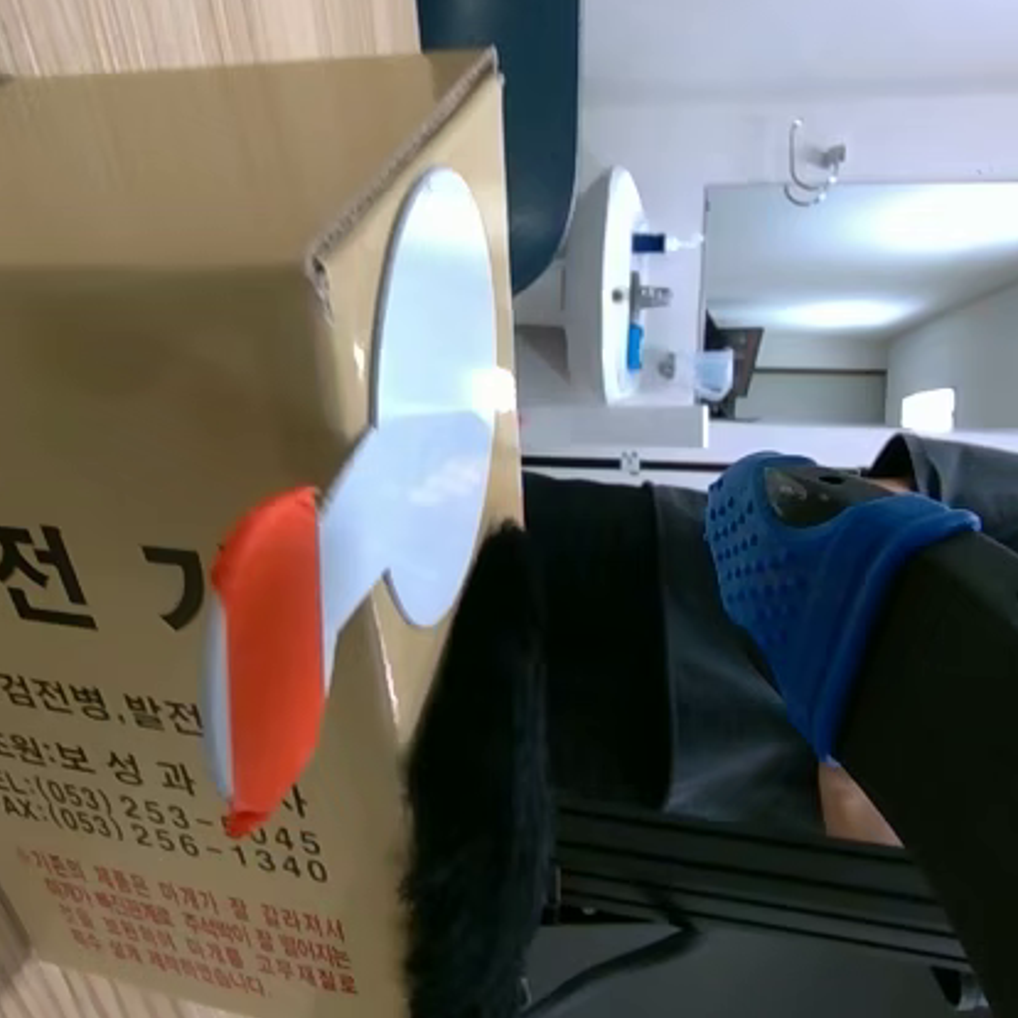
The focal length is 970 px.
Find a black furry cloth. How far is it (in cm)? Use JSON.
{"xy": [473, 864], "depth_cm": 15.7}
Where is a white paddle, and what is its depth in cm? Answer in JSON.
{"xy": [431, 431], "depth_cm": 13.7}
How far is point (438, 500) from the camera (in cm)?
14.5
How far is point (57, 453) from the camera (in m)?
0.127
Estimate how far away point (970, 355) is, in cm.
275.6
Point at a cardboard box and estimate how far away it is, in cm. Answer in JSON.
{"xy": [52, 370], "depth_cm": 11.9}
